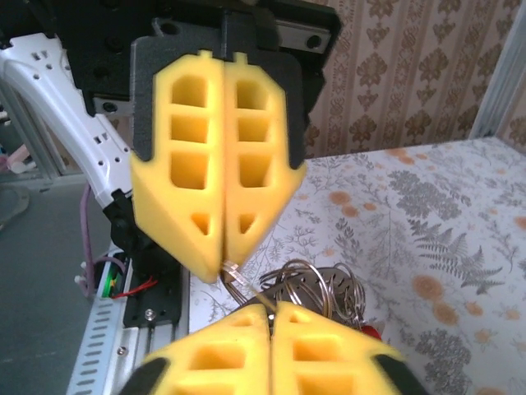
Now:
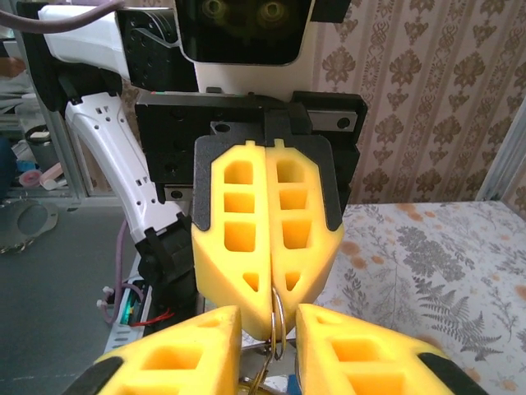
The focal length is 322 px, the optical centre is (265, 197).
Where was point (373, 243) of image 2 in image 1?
[364, 191]
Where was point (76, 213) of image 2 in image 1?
[49, 193]
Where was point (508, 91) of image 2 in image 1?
[497, 14]
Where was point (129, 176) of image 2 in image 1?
[85, 134]
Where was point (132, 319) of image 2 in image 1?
[114, 291]
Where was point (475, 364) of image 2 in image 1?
[477, 297]
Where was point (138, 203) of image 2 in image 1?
[100, 163]
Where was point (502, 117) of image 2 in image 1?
[492, 44]
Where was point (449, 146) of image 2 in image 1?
[437, 83]
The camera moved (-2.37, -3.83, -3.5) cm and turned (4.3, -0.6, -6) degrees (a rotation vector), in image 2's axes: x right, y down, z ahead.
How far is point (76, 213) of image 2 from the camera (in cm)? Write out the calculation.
Match in image 1: (49, 193)
Lens distortion: small
Corrected for the turn = (49, 193) rotated by (-4.3, 0.6, 6) degrees = (54, 195)
Shift in x = 54 - 76 = -22 px
Pixels from centre = 54 - 265 = -211 px
Depth = (focal length × move right - pixels from centre × move ahead) / shift = (322 × (-2.37) - (-211) × (-3.5)) / (-22) = (-763.14 - 738.5) / (-22) = -1501.64 / (-22) = 68.3 cm
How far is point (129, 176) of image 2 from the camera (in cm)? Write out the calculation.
Match in image 1: (85, 134)
Lens distortion: small
Corrected for the turn = (85, 134) rotated by (-4.3, 0.6, 6) degrees = (98, 141)
Shift in y = 141 - 176 = -35 px
Pixels from centre = 141 - 197 = -56 px
Depth = (focal length × move down - pixels from centre × move ahead) / shift = (322 × (-3.83) - (-56) × (-3.5)) / (-35) = (-1233.26 - 196) / (-35) = -1429.26 / (-35) = 40.8 cm
